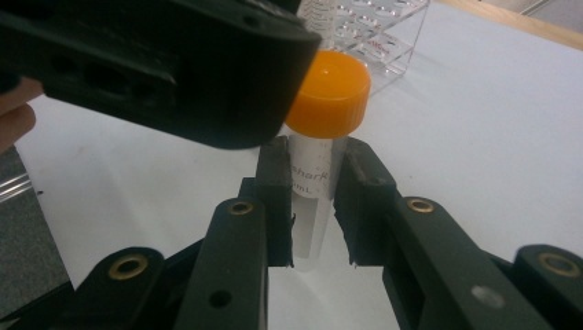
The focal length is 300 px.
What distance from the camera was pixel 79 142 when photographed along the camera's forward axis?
0.242m

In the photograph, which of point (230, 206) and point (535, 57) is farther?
point (535, 57)

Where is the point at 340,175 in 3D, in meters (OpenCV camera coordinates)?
(0.014, 0.003, 0.086)

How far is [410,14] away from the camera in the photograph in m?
0.234

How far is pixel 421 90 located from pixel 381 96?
0.136 feet

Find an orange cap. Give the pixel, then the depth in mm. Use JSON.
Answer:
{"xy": [329, 94], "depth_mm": 55}

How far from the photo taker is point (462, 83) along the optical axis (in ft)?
0.951

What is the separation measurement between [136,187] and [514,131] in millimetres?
304

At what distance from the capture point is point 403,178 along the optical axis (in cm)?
21.8

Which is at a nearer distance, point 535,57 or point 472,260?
point 472,260

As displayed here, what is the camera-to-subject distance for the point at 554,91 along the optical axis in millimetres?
281

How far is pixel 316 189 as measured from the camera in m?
0.081

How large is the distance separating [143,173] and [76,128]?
0.286 ft

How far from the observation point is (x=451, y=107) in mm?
267

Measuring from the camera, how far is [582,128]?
24.9 cm

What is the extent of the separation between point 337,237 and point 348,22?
15.9cm

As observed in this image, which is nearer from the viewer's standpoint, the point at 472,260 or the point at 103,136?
the point at 472,260

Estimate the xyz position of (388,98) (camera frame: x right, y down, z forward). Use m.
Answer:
(0.090, -0.061, 0.275)
